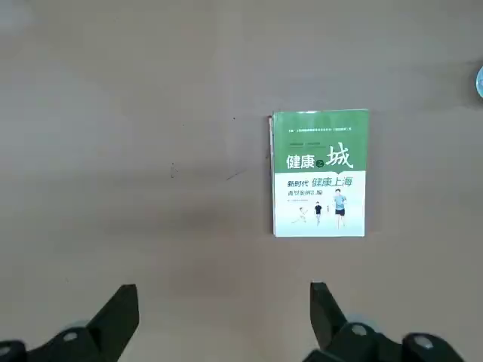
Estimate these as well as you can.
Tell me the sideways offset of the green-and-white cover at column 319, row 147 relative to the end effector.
150 millimeters to the right.

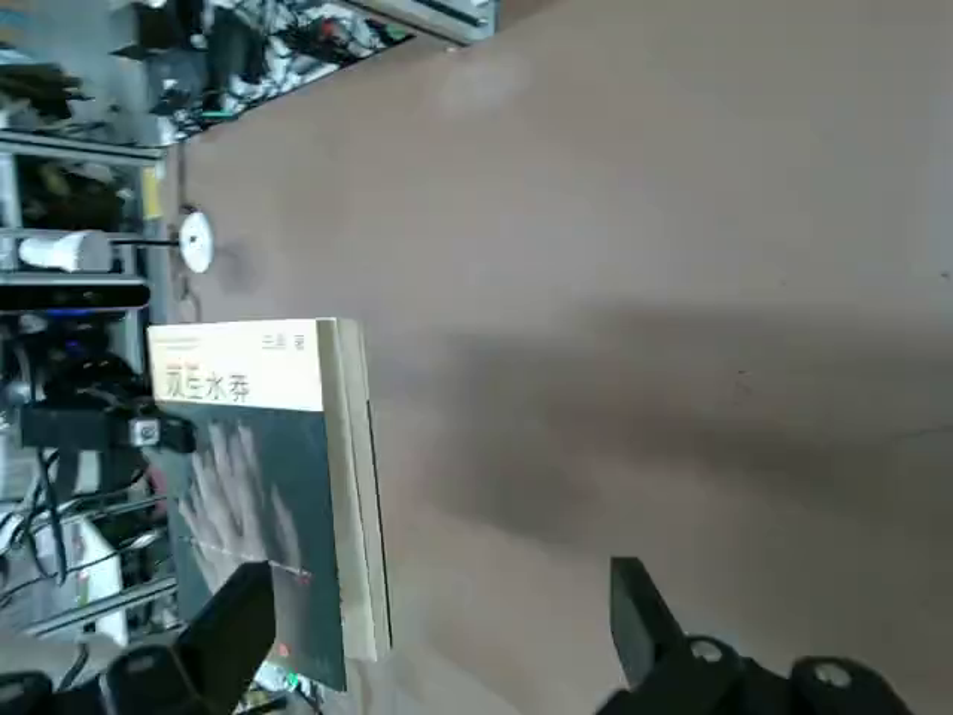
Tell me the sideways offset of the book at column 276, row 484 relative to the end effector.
118 millimeters to the left.

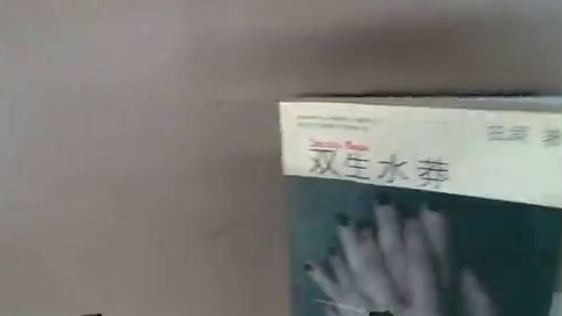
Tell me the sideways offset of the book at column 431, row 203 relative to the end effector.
107 millimeters to the right.

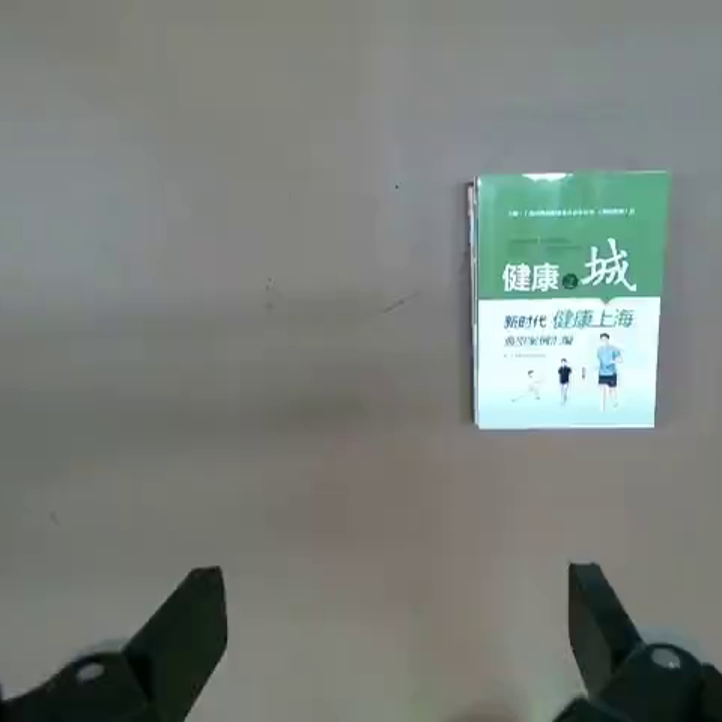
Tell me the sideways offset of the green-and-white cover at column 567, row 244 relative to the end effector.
130 millimeters to the right.

